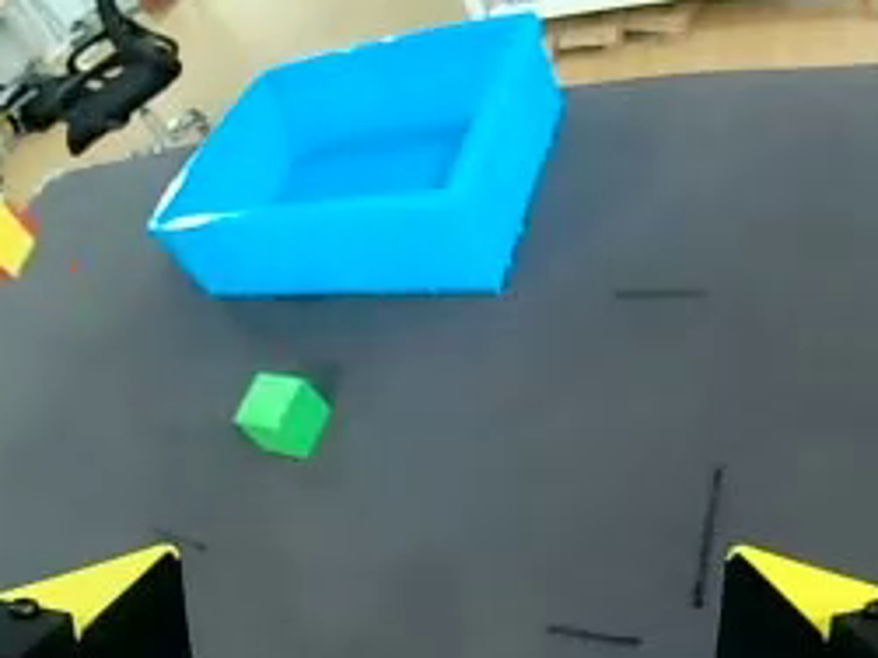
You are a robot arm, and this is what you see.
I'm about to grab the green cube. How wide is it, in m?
0.045 meters
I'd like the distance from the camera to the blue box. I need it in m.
0.511 meters
